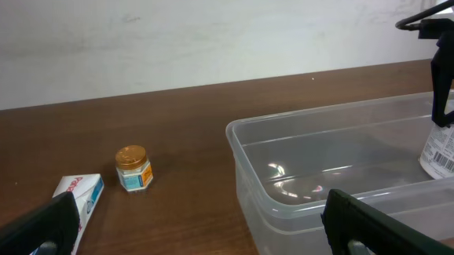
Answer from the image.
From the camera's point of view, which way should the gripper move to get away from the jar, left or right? right
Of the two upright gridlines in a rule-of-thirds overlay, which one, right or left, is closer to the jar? left
